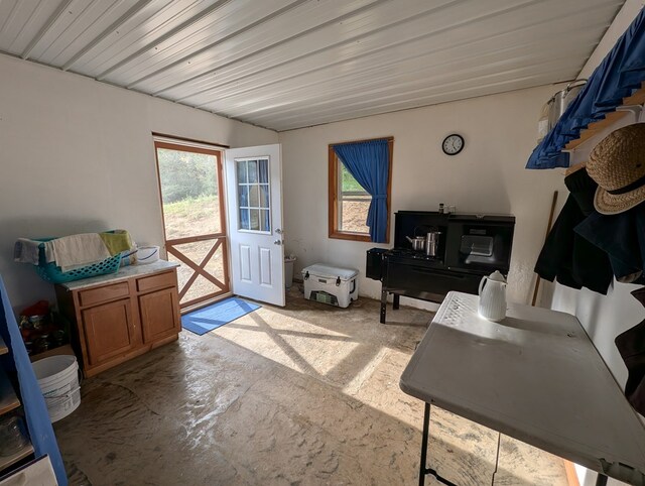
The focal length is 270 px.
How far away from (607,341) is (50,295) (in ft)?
11.6

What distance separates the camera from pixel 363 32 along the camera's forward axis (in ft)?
5.42

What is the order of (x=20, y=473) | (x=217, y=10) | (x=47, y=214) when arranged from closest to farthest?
(x=20, y=473) < (x=217, y=10) < (x=47, y=214)

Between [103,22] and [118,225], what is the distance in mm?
1635

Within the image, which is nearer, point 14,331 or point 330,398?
point 14,331

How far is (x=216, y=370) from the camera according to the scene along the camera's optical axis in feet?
7.39

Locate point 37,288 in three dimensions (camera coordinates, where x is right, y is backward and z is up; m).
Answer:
(-2.24, -2.15, -0.36)

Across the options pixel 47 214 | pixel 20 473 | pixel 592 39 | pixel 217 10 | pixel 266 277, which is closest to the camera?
pixel 20 473

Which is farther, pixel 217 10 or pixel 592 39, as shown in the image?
pixel 592 39

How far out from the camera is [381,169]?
337cm

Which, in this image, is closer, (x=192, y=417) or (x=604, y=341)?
(x=604, y=341)

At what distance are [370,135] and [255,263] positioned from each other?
2.19 metres

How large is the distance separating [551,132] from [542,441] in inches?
50.6

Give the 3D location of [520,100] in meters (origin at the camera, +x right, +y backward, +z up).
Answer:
(1.88, -2.60, 1.36)

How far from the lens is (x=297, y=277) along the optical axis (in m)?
4.45

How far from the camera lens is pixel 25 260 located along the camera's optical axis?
6.27 feet

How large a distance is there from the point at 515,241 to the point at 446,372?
7.82 feet

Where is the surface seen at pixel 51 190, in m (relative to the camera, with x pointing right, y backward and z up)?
(-2.15, -2.17, 0.42)

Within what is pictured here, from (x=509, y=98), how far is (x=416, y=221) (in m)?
1.44

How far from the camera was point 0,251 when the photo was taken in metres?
1.97

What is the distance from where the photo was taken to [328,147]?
3.76 meters

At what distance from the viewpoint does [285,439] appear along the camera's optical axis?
1626mm

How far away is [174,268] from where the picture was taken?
256 cm
